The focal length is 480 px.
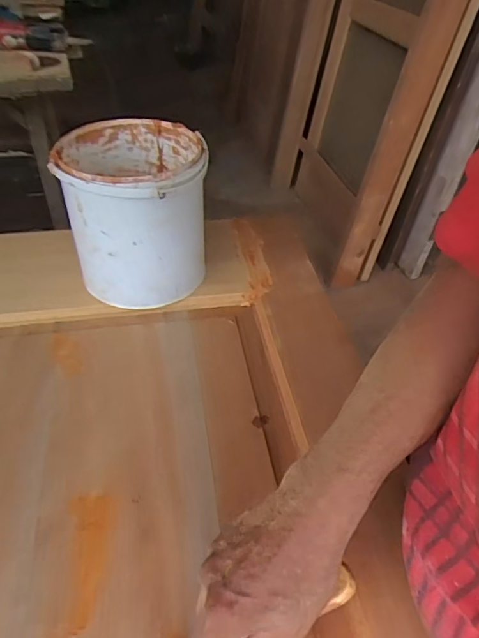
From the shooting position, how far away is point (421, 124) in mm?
1519

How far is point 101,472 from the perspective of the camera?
47.3 centimetres

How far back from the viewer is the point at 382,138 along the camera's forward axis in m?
1.523

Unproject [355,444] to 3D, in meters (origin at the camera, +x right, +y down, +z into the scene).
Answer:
(0.077, 0.084, 0.319)

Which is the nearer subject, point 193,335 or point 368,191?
point 193,335

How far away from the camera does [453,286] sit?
339mm

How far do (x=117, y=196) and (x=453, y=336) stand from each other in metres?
0.373

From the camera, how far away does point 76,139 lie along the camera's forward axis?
620 millimetres

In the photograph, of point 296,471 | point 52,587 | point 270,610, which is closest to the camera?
point 270,610

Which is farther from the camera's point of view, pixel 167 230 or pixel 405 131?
pixel 405 131

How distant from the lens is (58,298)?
2.186 feet

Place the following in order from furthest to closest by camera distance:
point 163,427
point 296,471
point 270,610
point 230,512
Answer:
point 163,427, point 230,512, point 296,471, point 270,610

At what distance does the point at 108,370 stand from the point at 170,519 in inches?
7.87

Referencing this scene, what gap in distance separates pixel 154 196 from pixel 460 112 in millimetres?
1409

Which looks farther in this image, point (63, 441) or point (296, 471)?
point (63, 441)

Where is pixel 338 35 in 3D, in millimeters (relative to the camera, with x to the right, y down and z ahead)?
(398, -1145, 1932)

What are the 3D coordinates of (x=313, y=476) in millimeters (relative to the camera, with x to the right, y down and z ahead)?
(50, 106, 322)

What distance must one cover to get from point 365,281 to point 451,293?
1622 mm

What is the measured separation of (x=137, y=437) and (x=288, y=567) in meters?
0.248

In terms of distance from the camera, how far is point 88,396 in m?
0.540

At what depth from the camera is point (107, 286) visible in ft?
2.053

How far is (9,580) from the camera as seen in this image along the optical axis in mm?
401

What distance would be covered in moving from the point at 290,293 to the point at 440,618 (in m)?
0.425
